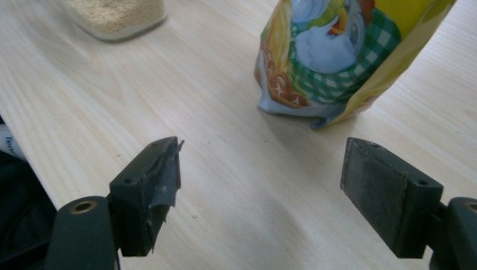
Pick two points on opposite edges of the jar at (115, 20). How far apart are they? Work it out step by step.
Real span ≈ 7.1 cm
Edges: (72, 20), (161, 20)
Span in pixels = 161 − 72 = 89 px
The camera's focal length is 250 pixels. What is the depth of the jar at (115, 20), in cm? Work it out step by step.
Distance from the camera = focal length × real span / span in pixels = 250 × 7.1 / 89 = 19.9 cm
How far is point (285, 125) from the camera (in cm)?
16.4
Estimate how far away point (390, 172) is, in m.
0.07
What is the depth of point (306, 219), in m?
0.13
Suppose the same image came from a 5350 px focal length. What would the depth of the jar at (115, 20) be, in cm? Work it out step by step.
Distance from the camera = focal length × real span / span in pixels = 5350 × 7.1 / 89 = 426.8 cm
